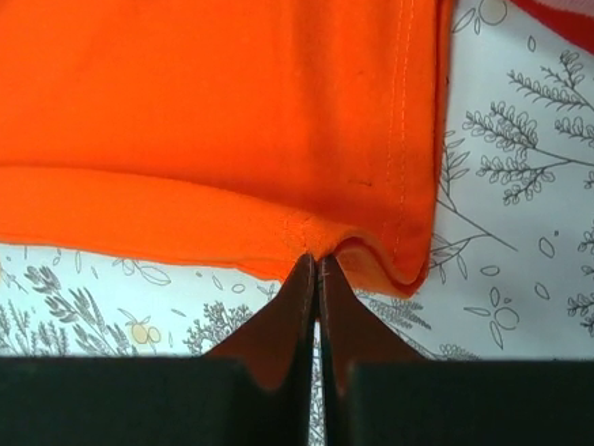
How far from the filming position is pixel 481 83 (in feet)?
0.572

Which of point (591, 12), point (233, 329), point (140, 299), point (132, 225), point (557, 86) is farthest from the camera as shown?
point (140, 299)

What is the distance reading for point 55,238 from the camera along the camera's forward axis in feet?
0.885

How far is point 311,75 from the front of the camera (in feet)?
0.658

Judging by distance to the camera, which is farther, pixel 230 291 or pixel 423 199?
pixel 230 291

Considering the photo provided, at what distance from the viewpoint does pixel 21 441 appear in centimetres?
3.2

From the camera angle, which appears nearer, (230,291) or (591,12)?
(591,12)

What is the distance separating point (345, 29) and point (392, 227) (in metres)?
0.075

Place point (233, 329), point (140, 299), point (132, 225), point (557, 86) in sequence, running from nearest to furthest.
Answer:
1. point (557, 86)
2. point (132, 225)
3. point (233, 329)
4. point (140, 299)

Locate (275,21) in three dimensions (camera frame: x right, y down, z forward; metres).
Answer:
(-0.008, -0.079, 0.205)

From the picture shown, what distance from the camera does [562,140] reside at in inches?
6.50

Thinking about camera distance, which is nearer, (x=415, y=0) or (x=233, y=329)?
(x=415, y=0)

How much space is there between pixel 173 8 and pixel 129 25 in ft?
0.089

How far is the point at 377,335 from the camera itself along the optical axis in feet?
0.294

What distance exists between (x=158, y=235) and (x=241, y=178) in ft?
0.135

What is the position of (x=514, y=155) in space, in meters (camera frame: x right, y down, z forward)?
(0.072, -0.022, 0.173)

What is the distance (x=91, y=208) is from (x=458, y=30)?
0.174 metres

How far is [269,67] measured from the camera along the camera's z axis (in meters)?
0.211

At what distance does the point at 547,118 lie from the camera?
0.166 metres

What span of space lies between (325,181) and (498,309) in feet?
0.258

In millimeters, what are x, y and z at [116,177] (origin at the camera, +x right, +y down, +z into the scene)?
(-81, -21, 244)

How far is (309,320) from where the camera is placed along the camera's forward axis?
3.97 inches

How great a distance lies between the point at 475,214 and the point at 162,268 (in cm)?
15.7
